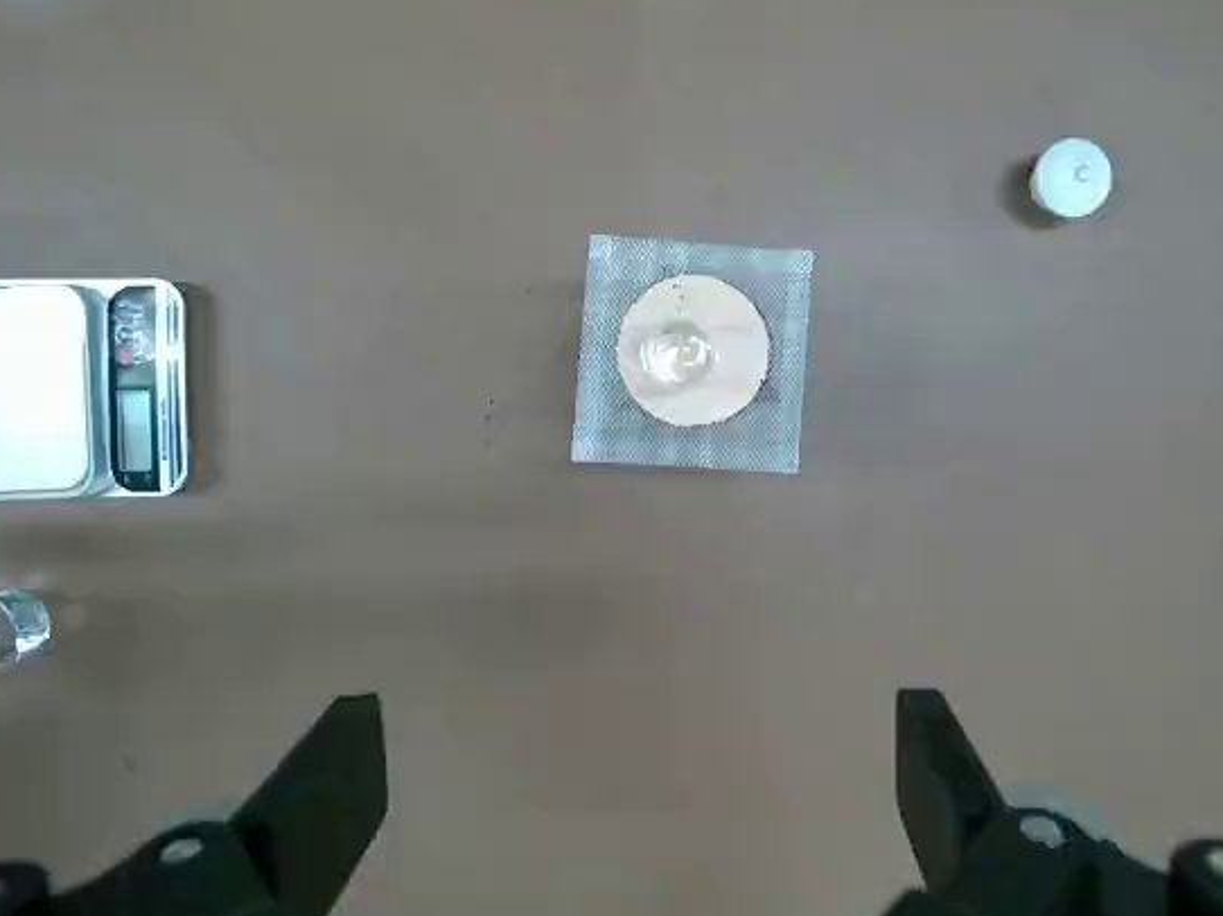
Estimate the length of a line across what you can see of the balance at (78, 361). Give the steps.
Real size: about 14.5 cm
Endpoints: (77, 281), (80, 498)
Size in pixels = sqrt((80 - 77)^2 + (498 - 281)^2) = 217 px
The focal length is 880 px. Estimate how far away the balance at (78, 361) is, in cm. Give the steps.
Distance = focal length * real size / size in pixels = 880 * 14.5 / 217 = 58.8 cm
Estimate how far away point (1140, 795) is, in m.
0.618
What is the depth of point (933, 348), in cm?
61.1
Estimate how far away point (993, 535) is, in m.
0.614
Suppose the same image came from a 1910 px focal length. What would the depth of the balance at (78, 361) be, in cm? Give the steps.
Distance = focal length * real size / size in pixels = 1910 * 14.5 / 217 = 127.6 cm
